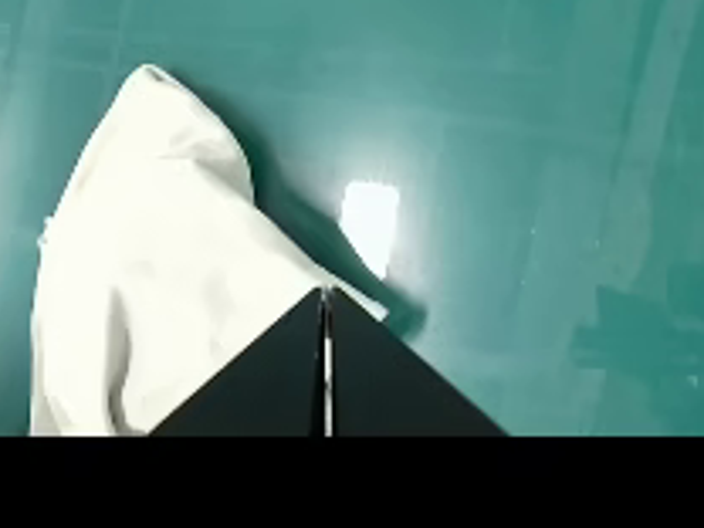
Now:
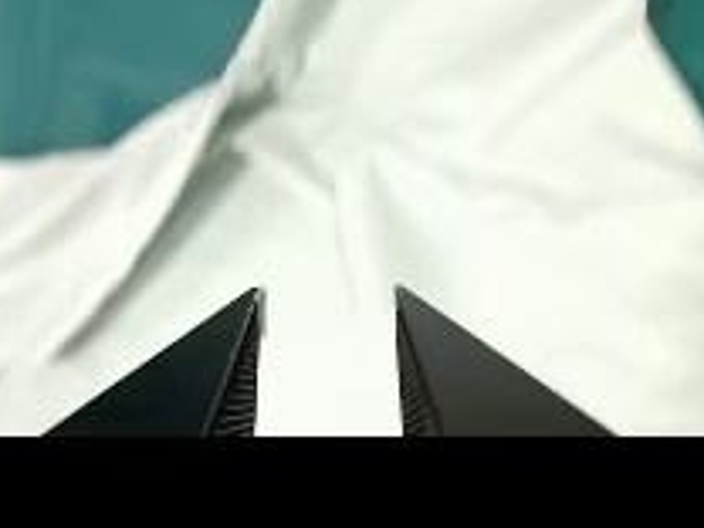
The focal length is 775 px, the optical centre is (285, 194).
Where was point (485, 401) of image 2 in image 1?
on the gripper
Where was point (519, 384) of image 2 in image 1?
on the gripper
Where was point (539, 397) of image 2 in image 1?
on the gripper
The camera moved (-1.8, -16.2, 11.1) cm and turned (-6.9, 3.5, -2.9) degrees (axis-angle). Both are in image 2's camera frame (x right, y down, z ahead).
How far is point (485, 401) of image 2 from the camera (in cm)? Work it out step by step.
Same point in image 1: it moves with the camera, so can't triangulate
Estimated depth ≈ 11.9 cm
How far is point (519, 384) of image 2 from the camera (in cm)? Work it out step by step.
Same point in image 1: it moves with the camera, so can't triangulate
Estimated depth ≈ 12.2 cm
